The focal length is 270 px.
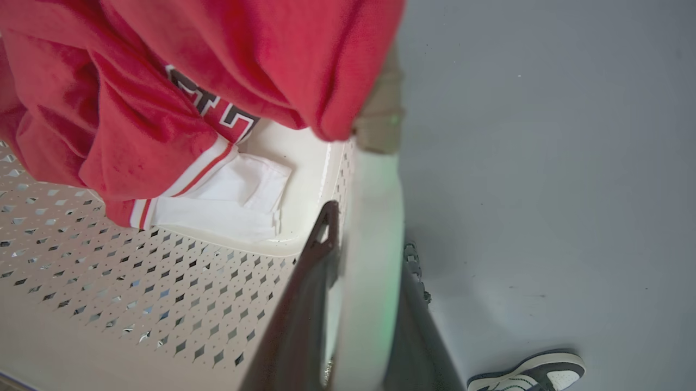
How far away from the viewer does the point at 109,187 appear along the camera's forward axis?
20.4cm

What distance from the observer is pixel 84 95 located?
18.9 cm

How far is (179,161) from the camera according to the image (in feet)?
0.657

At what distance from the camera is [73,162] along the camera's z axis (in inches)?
8.18

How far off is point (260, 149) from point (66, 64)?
0.459 feet

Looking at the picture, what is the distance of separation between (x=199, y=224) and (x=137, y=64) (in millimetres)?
144

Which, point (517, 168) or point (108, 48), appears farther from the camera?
point (517, 168)

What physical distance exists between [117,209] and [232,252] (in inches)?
4.23

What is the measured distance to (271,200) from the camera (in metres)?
0.238

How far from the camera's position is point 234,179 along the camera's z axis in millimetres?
222

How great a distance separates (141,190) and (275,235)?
11.5 centimetres

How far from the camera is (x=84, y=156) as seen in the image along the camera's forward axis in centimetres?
20.6

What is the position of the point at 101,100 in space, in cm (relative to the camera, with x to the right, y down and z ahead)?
(-16.5, -6.2, 17.7)

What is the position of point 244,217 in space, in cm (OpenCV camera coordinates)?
(-9.3, 2.3, 24.8)

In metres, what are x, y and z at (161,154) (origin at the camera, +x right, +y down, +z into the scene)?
(-0.134, -0.028, 0.194)

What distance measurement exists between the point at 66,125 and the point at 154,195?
3.18 inches

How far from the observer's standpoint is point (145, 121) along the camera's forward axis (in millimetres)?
187

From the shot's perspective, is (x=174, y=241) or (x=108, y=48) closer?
(x=108, y=48)

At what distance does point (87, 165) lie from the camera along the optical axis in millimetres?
206

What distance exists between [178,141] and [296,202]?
10.4 centimetres
